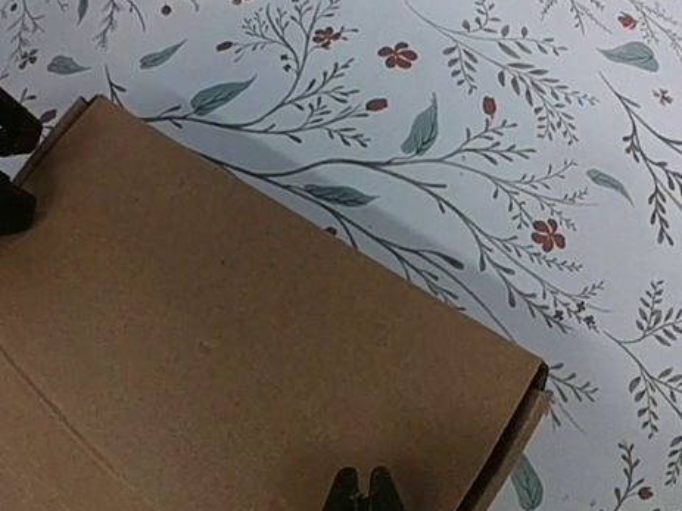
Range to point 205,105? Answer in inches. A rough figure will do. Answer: The estimated depth of point 205,105 from the camera is 9 inches.
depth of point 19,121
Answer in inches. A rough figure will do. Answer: Looking through the camera, point 19,121 is about 6 inches away.
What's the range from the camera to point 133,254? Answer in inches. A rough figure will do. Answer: The distance from the camera to point 133,254 is 6 inches.
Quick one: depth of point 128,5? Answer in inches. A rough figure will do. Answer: From where the picture was taken, point 128,5 is about 10 inches away.
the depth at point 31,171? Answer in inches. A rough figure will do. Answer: Relative to the camera, point 31,171 sits at a depth of 6 inches.
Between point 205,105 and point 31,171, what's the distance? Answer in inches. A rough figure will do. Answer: The distance of point 205,105 from point 31,171 is about 3 inches.
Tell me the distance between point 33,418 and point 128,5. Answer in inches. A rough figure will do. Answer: Between point 33,418 and point 128,5, the distance is 9 inches.
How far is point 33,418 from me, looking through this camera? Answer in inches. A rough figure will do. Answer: The range from the camera to point 33,418 is 5 inches.
